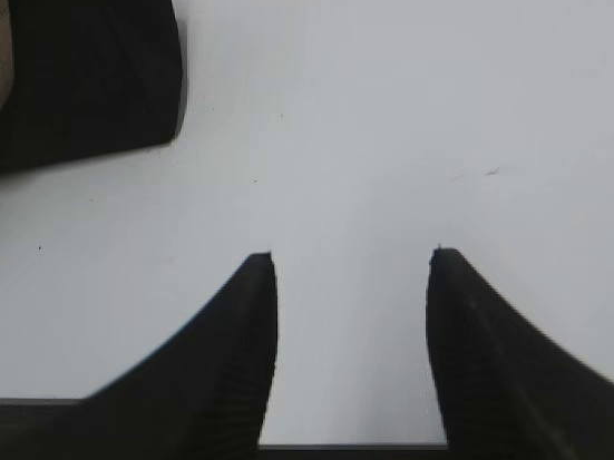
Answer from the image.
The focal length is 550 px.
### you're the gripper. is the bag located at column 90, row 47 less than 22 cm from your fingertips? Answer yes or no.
no

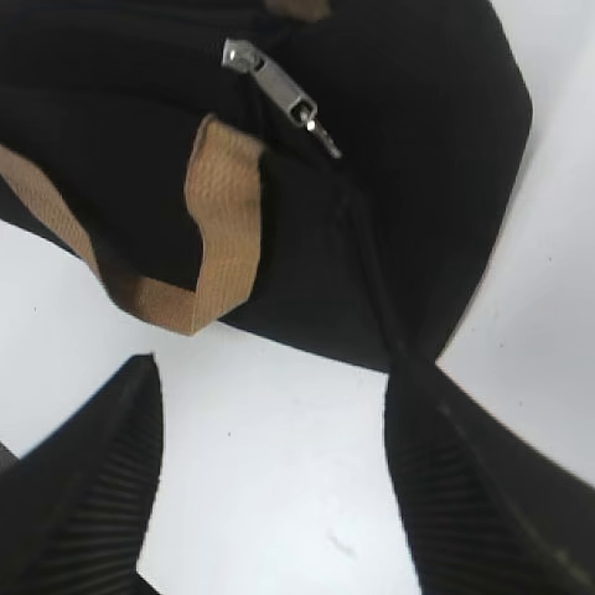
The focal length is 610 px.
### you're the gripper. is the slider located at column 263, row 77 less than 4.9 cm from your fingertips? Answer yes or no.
no

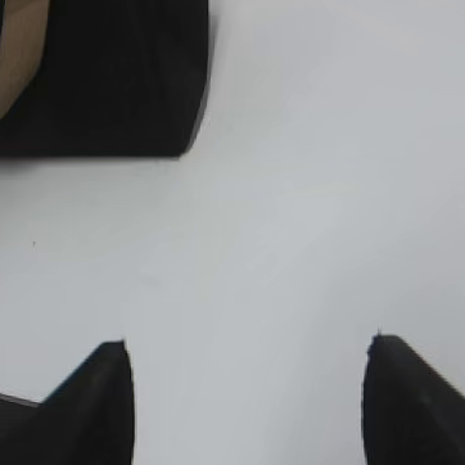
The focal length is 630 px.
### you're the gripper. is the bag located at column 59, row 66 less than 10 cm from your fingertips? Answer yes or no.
no

